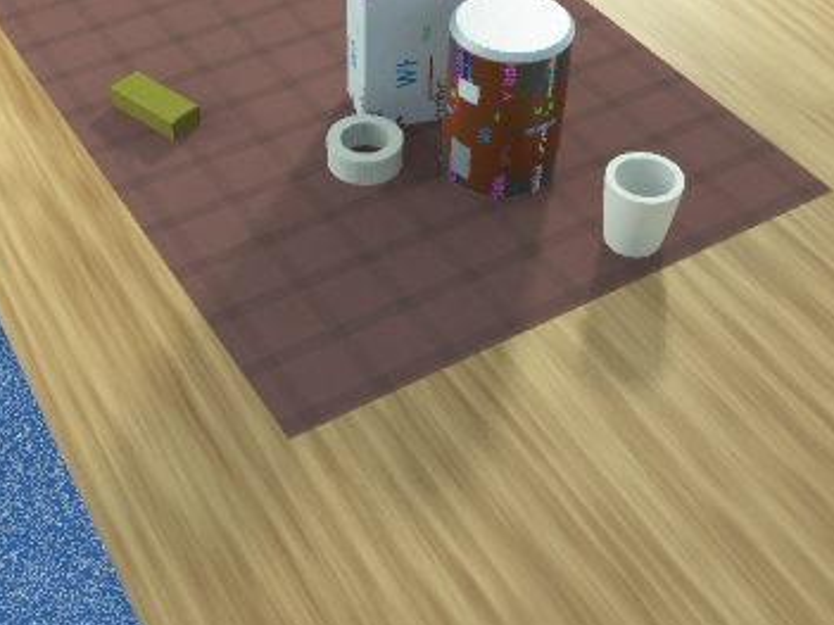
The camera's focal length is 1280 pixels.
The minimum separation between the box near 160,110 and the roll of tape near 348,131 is 0.092 m.
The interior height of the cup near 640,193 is 0.040 m.
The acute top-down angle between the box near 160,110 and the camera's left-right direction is 39°.
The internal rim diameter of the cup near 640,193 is 0.036 m.
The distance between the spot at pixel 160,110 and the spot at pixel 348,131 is 0.126 m.
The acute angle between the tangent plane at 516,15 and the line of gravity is 90°.
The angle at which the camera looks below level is 46°.
